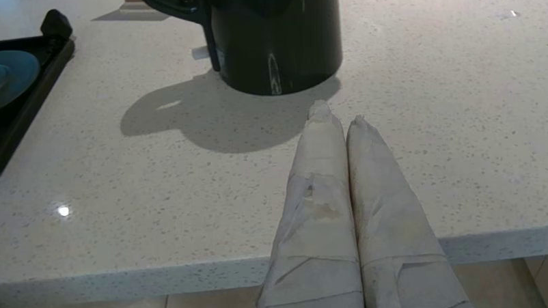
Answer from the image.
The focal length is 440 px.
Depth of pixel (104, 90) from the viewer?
49.9 cm.
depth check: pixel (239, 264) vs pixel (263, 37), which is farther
Pixel (263, 37).
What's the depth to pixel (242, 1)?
39.2 cm.
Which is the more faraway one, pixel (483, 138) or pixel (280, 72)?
Pixel (280, 72).
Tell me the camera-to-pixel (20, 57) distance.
52.9 cm.
